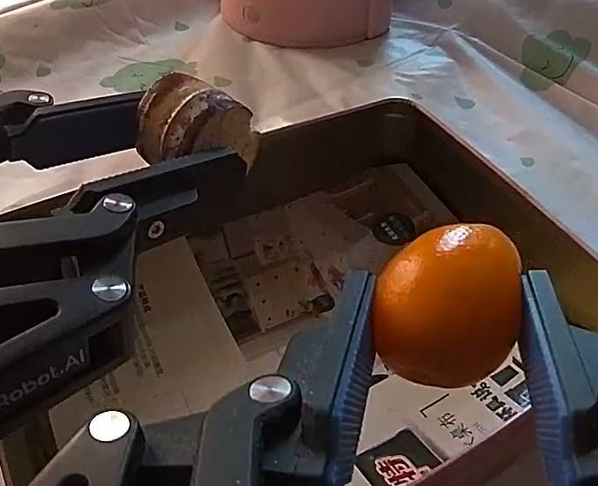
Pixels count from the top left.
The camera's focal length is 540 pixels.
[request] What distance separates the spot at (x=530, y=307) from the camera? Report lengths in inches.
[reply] around 3.8 inches
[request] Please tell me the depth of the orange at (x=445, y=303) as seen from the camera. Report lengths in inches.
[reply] around 4.0 inches
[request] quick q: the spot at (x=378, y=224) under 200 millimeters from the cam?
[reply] nope
